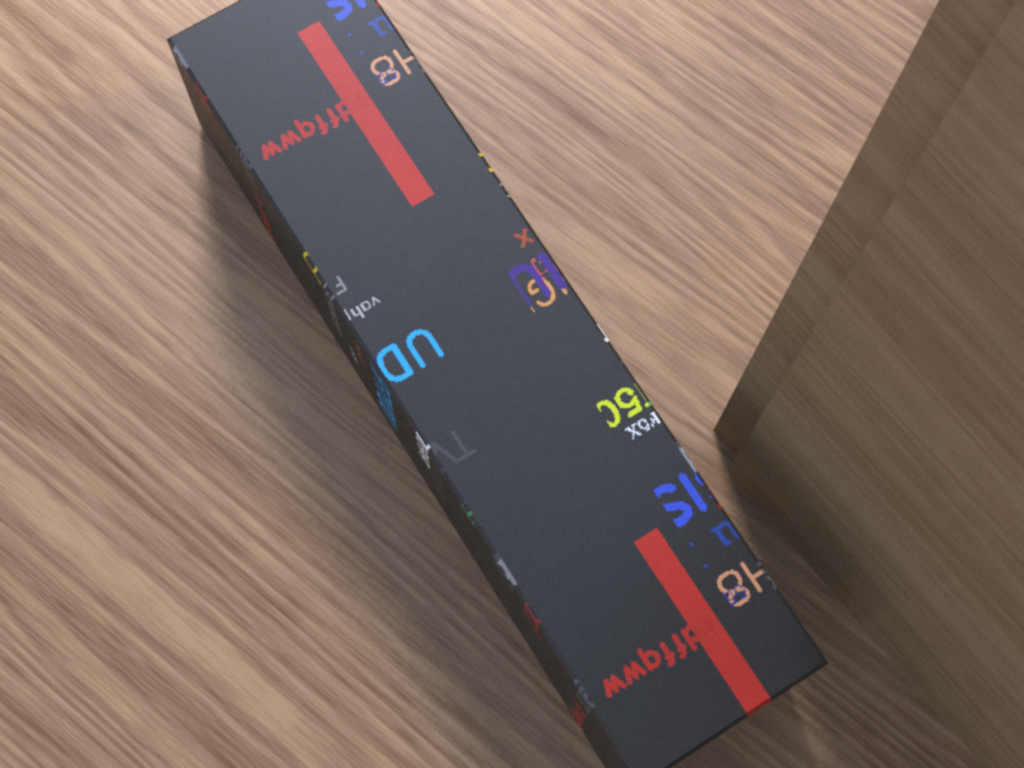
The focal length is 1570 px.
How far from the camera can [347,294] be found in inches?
12.16

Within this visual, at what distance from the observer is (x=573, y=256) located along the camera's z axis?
35.6 centimetres

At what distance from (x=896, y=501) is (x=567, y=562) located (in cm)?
6.2

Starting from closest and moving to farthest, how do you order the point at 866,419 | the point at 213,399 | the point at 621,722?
the point at 866,419
the point at 621,722
the point at 213,399

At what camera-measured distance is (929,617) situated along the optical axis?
293 mm

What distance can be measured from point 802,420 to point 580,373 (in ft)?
0.15

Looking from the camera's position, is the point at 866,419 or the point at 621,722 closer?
the point at 866,419

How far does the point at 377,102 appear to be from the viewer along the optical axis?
12.64 inches

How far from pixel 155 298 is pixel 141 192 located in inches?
1.03

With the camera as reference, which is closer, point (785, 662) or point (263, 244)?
point (785, 662)

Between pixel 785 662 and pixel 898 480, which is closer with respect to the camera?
pixel 898 480

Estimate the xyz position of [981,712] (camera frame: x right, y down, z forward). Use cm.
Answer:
(9.1, 6.3, 30.3)

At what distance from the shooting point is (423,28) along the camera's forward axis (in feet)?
1.22

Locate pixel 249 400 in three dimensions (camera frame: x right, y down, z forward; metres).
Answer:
(-0.058, 0.004, 0.345)

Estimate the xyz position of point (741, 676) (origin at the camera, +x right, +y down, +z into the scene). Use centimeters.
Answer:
(4.2, 5.4, 28.8)

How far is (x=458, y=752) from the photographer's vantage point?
0.32 m

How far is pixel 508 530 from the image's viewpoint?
0.970ft

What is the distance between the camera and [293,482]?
0.34 meters

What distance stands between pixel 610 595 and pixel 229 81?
0.428 feet

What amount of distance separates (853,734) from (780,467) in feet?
0.20

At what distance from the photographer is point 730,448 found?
1.122 feet

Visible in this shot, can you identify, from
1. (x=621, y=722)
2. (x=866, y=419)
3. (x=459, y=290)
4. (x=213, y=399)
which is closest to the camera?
(x=866, y=419)
